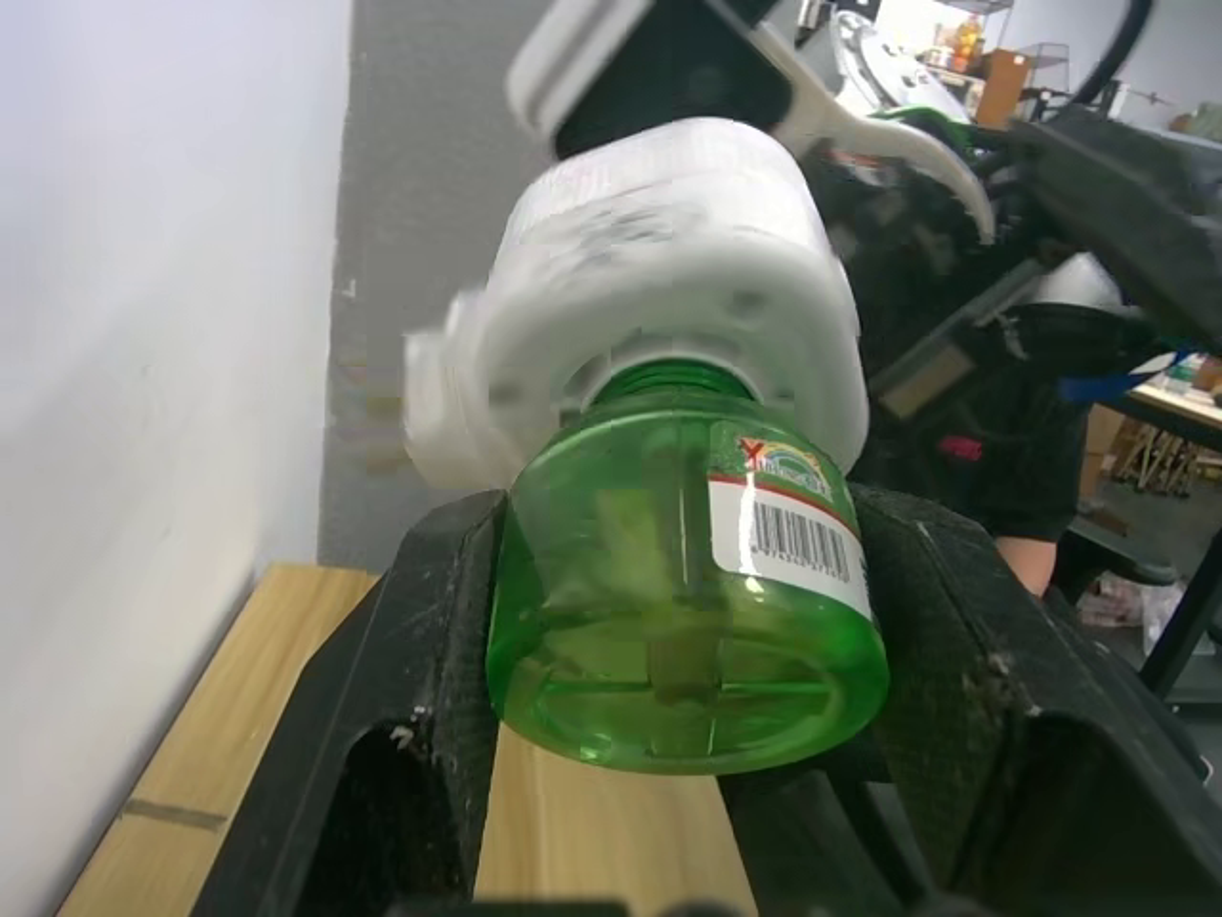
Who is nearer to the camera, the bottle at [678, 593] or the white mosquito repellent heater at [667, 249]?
bottle
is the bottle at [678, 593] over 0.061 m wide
nope
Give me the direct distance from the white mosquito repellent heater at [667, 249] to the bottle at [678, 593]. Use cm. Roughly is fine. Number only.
4
